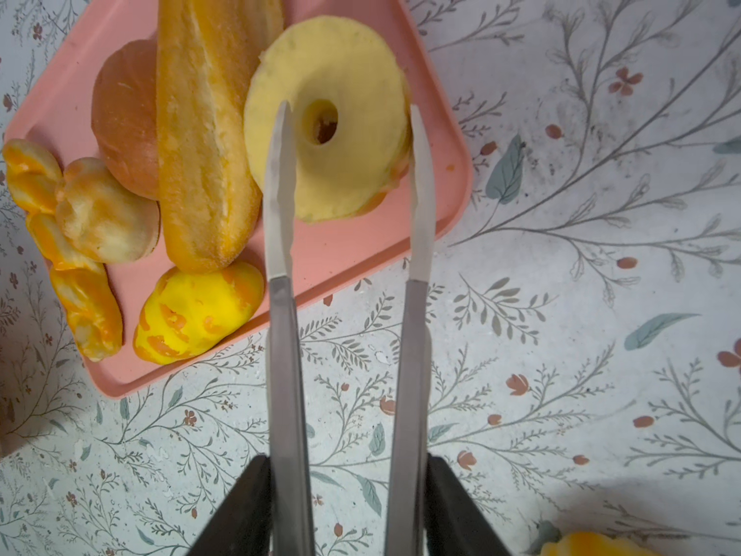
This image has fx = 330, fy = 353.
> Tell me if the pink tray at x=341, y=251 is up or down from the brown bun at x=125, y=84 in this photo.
down
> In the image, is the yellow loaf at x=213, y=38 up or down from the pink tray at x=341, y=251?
up
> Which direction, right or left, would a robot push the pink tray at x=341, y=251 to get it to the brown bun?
left
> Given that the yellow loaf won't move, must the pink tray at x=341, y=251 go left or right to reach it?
left
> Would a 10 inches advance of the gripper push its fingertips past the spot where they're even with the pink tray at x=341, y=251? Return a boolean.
true
